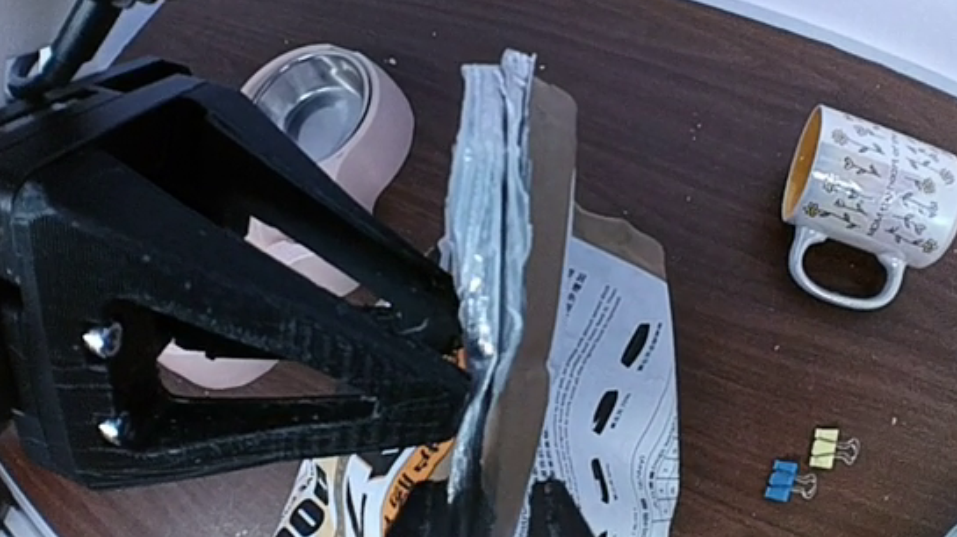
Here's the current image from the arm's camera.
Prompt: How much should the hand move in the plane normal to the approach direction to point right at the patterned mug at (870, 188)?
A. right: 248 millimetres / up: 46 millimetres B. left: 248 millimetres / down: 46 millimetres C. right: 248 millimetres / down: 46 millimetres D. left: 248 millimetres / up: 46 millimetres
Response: C

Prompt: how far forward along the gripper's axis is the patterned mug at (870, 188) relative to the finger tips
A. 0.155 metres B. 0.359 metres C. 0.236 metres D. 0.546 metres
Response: C

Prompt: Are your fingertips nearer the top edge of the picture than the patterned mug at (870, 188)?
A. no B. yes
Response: A

